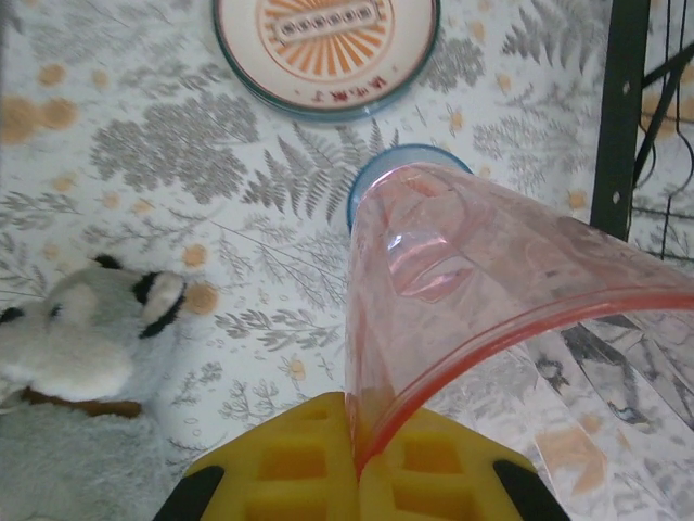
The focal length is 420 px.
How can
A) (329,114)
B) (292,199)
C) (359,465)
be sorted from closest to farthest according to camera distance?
(359,465)
(329,114)
(292,199)

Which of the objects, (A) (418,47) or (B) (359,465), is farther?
(A) (418,47)

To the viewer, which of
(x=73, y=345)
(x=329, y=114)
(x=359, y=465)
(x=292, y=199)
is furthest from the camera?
(x=292, y=199)

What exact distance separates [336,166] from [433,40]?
0.138 m

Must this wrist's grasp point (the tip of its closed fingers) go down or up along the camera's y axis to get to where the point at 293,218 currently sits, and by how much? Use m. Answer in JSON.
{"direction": "up", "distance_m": 0.073}

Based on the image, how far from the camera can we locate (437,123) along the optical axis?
0.400 meters

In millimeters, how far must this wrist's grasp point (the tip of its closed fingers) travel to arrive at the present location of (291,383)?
293

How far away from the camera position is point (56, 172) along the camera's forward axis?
0.385 metres

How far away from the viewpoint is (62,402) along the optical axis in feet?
0.928

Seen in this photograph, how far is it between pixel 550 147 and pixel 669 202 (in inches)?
4.95

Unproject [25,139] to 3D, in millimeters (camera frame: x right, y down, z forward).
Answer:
(-301, -113, 387)

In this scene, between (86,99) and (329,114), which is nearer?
(329,114)

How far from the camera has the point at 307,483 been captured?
0.060m

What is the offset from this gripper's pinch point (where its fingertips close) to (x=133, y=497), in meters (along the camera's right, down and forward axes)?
(-0.150, 0.127, 0.191)

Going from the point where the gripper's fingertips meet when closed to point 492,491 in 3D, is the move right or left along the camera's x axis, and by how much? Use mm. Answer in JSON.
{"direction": "right", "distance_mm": 17}

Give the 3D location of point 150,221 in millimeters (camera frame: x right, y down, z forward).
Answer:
(-183, -36, 383)

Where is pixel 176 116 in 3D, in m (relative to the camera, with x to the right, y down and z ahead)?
(-0.164, -0.135, 0.393)

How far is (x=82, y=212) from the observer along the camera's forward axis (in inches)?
15.04

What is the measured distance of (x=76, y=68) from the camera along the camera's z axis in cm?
39.5

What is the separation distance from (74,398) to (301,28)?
1.148ft

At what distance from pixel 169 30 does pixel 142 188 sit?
156 millimetres

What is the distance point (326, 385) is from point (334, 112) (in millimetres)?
239

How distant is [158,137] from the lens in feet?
1.283

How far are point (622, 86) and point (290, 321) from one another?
0.348 m

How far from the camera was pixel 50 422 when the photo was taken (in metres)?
0.272

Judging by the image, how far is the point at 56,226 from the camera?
38.0 cm
